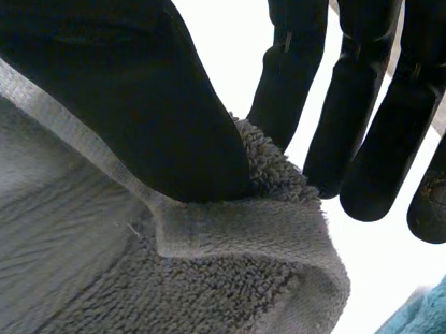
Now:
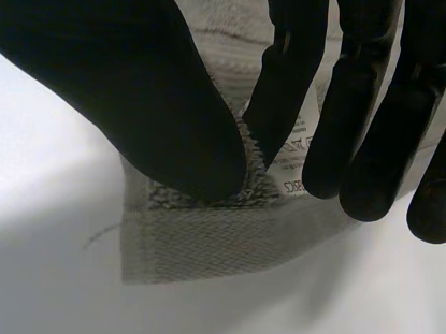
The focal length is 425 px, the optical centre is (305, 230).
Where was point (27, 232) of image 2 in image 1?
out of view
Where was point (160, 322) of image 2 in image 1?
out of view
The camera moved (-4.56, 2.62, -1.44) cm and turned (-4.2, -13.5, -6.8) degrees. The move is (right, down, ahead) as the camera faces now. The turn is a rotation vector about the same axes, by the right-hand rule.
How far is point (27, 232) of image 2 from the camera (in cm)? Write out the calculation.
Match in image 1: out of view, so can't triangulate
Estimated depth ≈ 14.6 cm
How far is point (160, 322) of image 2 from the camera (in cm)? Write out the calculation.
Match in image 1: out of view, so can't triangulate
Estimated depth ≈ 15.3 cm
